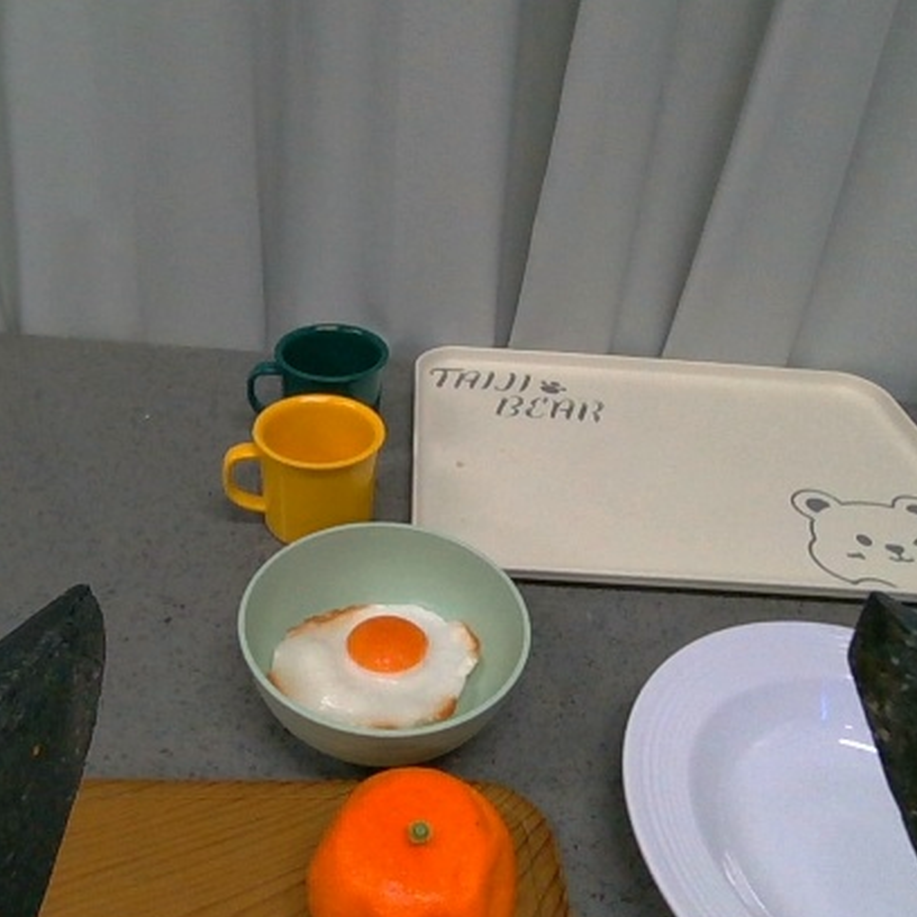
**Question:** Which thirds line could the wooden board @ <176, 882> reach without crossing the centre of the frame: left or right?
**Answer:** left

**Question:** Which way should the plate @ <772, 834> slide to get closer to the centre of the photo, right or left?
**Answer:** left

